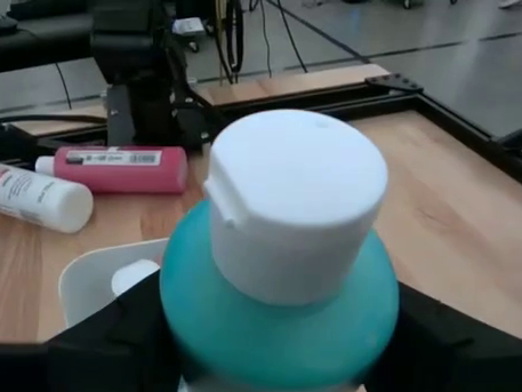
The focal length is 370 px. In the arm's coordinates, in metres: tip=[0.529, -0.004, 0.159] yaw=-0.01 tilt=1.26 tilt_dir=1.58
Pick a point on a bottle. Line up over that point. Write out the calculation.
Bottle: at (282, 285)
Spot straight below the gripper: below the picture
Gap right in the picture ≈ 0.000 m
Gap up in the picture ≈ -0.035 m (as if seen from straight overhead; perspective puts the point's pixel above the landing spot)
Picture right, in the arm's axes = (cos(yaw), sin(yaw)) = (cos(-0.01), sin(-0.01)) = (1.000, -0.010)
Picture up, in the arm's axes = (-sin(yaw), cos(yaw)) = (0.010, 1.000)
Move = gap right * picture right + gap up * picture up = 0.000 * (1.000, -0.010) + (-0.035) * (0.010, 1.000) = (0.000, -0.035) m
Target = tip + move = (0.529, -0.004) + (0.000, -0.035) = (0.529, -0.039) m
Distance to move = sqrt(0.000^2 + (-0.035)^2) = 0.035 m
Lined up before moving (within 0.02 m)? 0.035 >= 0.02, so no
